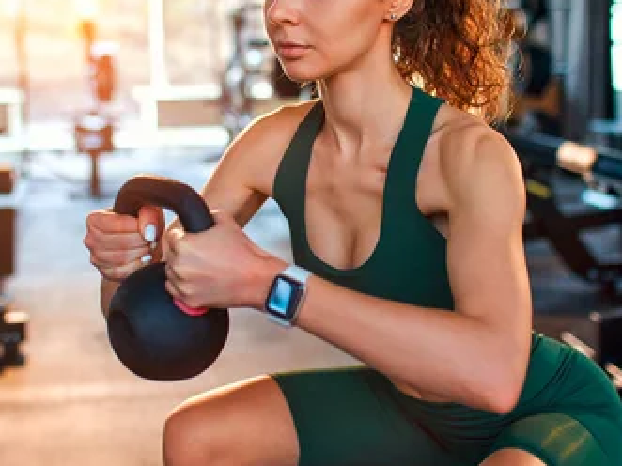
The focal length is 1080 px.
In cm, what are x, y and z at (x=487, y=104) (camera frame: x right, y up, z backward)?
(23, 17, -145)

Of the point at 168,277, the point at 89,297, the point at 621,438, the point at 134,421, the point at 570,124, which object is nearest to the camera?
the point at 168,277

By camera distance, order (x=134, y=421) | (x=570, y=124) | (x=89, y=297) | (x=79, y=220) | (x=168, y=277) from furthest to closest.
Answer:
(x=570, y=124) → (x=79, y=220) → (x=89, y=297) → (x=134, y=421) → (x=168, y=277)

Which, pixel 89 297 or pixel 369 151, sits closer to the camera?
pixel 369 151

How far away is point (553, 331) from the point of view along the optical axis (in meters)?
3.28

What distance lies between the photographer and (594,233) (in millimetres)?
5039

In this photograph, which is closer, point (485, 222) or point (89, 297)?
point (485, 222)

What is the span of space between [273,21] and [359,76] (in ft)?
0.54

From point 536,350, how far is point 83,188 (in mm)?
5425

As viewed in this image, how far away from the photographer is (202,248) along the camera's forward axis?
0.99m

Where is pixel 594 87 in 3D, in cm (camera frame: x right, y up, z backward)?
(163, 84, -634)

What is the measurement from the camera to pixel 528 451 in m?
1.14

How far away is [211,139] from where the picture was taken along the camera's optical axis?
859cm

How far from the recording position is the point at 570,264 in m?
3.64

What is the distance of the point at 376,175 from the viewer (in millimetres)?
1276

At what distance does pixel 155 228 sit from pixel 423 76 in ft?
1.45

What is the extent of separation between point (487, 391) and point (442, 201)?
0.74 feet

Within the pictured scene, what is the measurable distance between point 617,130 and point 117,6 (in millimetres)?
4440

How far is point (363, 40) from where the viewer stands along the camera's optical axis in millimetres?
1204

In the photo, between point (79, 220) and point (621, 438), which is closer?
point (621, 438)

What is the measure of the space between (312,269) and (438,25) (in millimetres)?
344

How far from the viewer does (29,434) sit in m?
2.46

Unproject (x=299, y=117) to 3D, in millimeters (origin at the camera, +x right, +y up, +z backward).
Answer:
(-15, 149, -1396)
